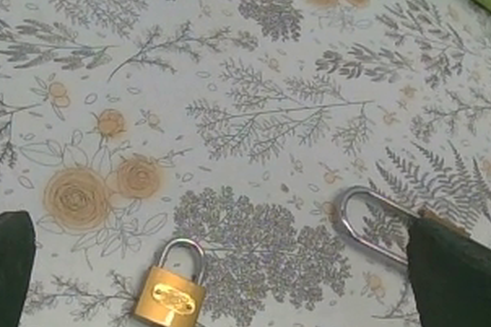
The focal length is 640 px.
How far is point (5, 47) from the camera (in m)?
0.393
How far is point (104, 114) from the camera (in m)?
0.404
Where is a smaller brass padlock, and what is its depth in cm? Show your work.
Position in the image: (169, 301)
Endpoints: (148, 274), (204, 296)
Size in pixels = sqrt((204 - 148)**2 + (296 - 274)**2) = 60 px
Physical size ~ 3.6 cm
Depth = focal length * physical size / size in pixels = 640 * 3.6 / 60 = 38.4 cm
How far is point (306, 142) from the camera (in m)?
0.469
